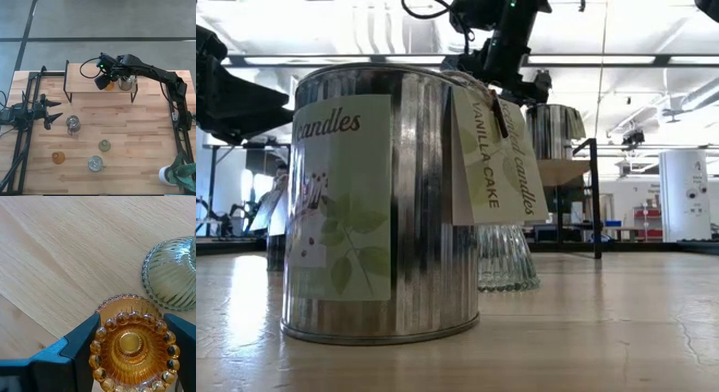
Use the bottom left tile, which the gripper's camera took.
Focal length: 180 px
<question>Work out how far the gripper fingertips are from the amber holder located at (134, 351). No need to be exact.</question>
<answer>The gap is 3 cm.</answer>
